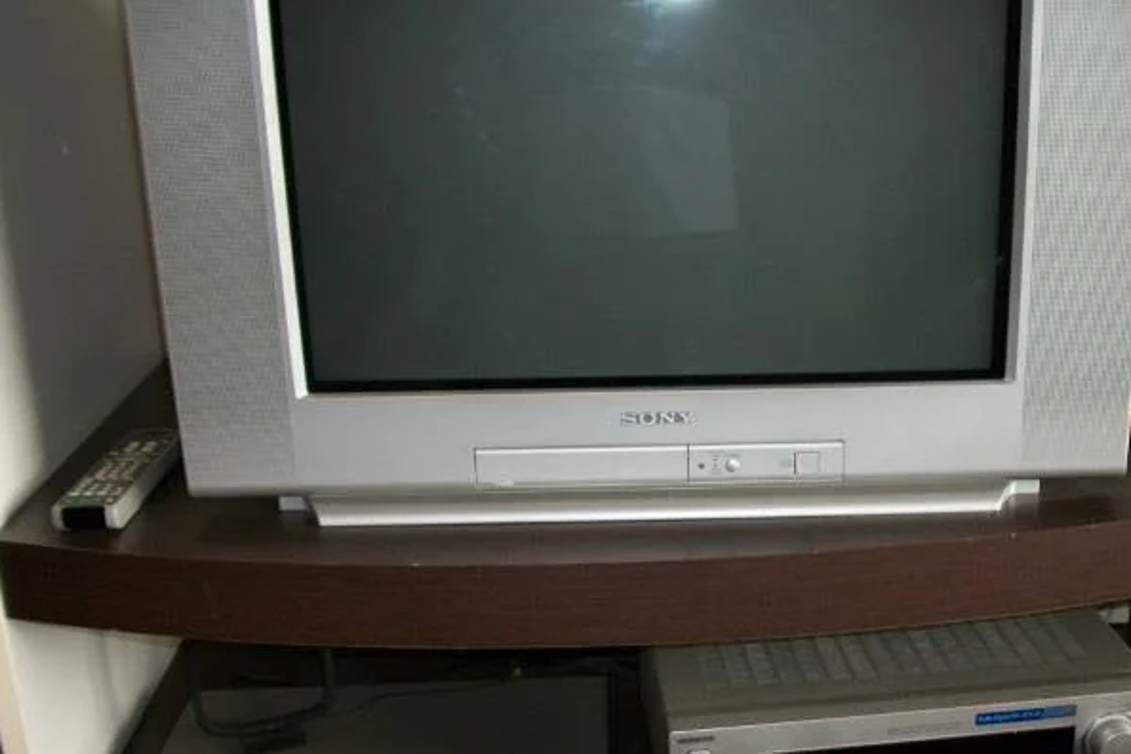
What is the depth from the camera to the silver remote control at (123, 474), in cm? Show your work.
Opposite edges: (70, 531), (174, 430)
Real span parallel to the image plane ≈ 12.6 cm
Apparent span = √((174 − 70)² + (531 − 430)²) = 145 px
Focal length ≈ 1410 px
Depth = focal length × real span ÷ apparent span = 1410 × 12.6 ÷ 145 = 122.5 cm
